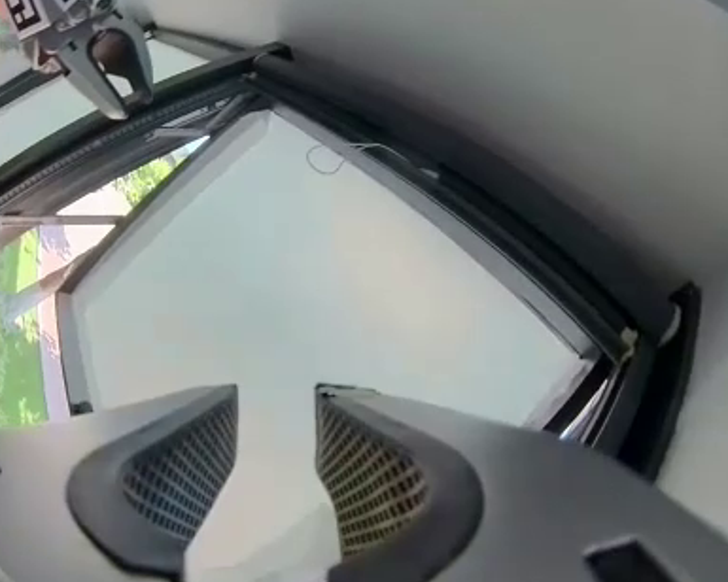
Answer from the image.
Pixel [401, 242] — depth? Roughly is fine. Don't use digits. four hundred fifty millimetres
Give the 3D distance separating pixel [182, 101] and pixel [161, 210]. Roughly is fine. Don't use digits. two hundred sixty-three millimetres
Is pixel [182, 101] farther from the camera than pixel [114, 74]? yes
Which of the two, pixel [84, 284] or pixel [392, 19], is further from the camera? pixel [84, 284]
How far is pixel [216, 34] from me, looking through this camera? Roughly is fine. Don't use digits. six hundred eighty-five millimetres
